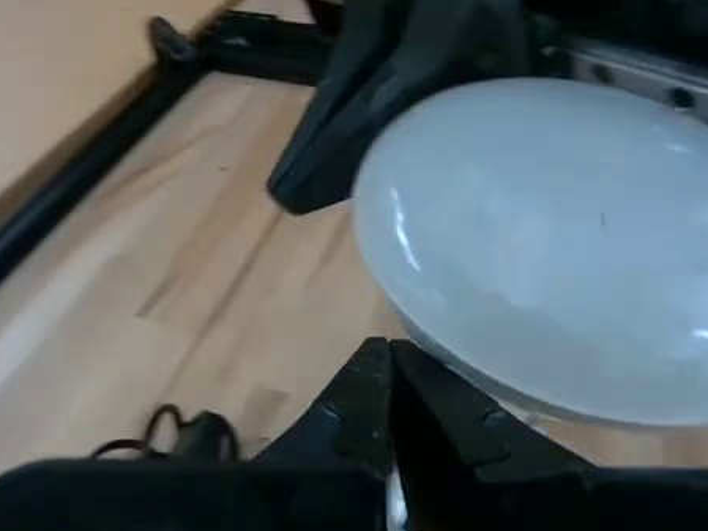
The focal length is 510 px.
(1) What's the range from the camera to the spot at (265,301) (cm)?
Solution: 30.0 centimeters.
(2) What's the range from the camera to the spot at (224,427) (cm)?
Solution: 24.1 centimeters.
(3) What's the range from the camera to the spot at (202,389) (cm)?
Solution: 26.1 centimeters.
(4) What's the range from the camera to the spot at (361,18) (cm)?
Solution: 15.7 centimeters.
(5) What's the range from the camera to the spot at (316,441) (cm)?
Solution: 6.1 centimeters.
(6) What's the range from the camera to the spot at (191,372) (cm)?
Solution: 26.8 centimeters.
